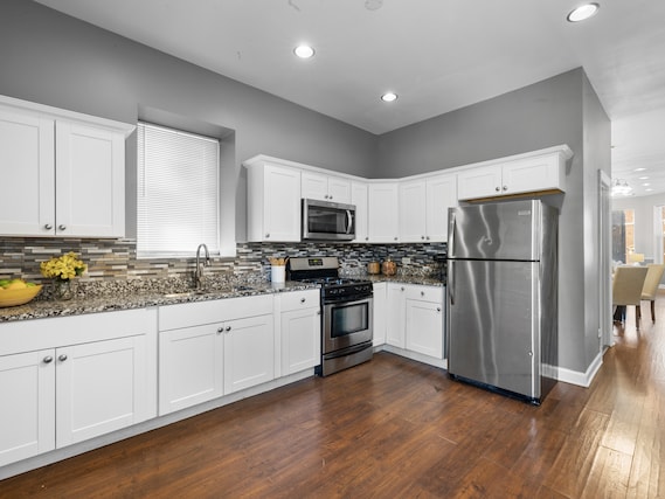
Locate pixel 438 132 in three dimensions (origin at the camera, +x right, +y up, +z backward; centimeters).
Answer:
(133, 146, -431)

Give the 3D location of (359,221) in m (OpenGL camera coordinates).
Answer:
(0.33, 0.35, -4.26)

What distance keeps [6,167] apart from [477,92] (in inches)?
159

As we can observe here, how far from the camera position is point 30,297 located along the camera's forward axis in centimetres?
216

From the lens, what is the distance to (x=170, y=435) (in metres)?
2.38

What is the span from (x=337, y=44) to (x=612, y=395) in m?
3.80

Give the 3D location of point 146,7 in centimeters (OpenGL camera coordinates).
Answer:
(-131, 171, -246)

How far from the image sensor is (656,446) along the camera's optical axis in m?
2.19

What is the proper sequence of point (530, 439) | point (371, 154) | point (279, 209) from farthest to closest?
1. point (371, 154)
2. point (279, 209)
3. point (530, 439)

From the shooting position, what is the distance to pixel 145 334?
7.61 ft

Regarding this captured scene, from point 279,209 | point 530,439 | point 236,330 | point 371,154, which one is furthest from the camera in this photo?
point 371,154

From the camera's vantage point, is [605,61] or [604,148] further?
[604,148]

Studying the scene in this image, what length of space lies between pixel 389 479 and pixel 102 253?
2556 millimetres

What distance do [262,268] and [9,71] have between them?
2399 millimetres

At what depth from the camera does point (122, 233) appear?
8.24 ft

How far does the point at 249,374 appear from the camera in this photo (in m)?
2.86

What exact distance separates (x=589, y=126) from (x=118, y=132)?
418 centimetres

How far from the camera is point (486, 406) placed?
9.11ft

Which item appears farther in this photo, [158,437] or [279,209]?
[279,209]

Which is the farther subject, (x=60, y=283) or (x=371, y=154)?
(x=371, y=154)

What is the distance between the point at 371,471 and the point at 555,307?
7.61 feet

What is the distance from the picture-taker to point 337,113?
4.33m

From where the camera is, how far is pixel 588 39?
2731mm
